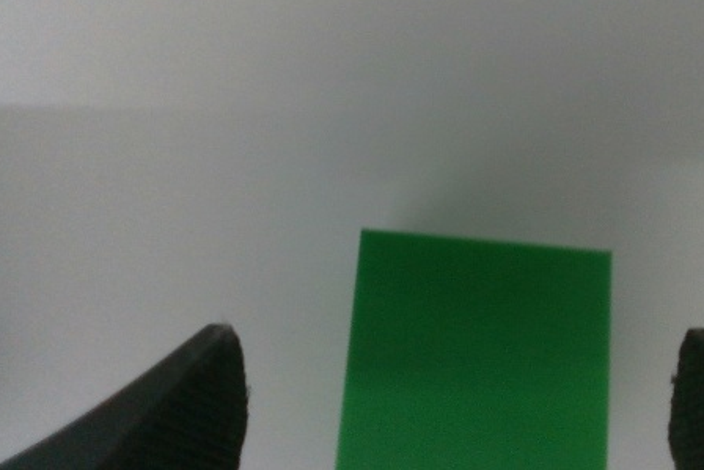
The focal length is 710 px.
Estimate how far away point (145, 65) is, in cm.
19.5
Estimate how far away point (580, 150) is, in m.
0.191
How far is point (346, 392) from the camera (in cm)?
13.6
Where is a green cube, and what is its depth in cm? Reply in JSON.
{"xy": [478, 376], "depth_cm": 13.6}
